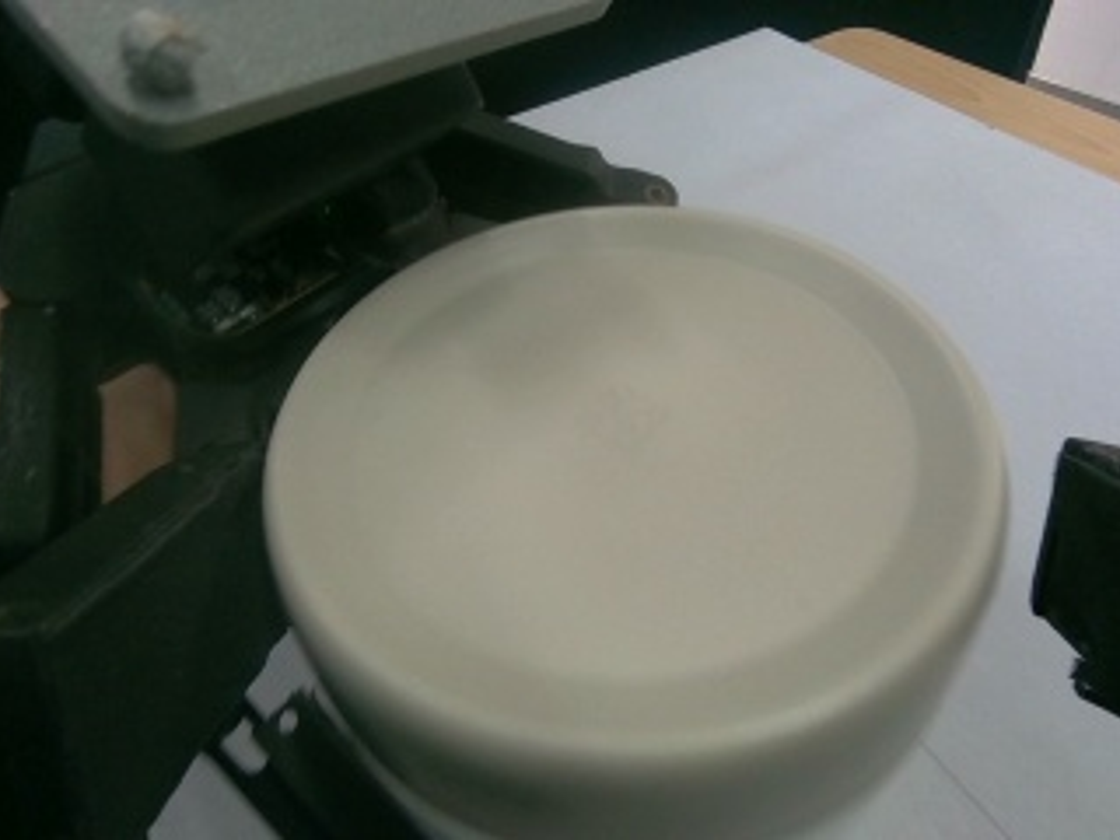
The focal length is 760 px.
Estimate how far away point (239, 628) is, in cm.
7.7
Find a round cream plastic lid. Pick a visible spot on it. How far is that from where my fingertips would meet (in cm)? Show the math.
Where the fingertips would meet: at (646, 463), depth: about 11.2 cm
Round cream plastic lid: at (635, 484), depth: about 7.8 cm
Forward = object depth - fingertip depth = 7.8 - 11.2 = -3.4 cm
Right of the fingertips: about -0.4 cm
Down from the fingertips: about 0.0 cm
Straight-line distance = sqrt(forward^2 + right^2 + down^2) = sqrt((-3.4)^2 + (-0.4)^2 + 0.0^2) = 3.4 cm
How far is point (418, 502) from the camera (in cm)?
7.6
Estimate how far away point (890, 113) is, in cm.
46.5
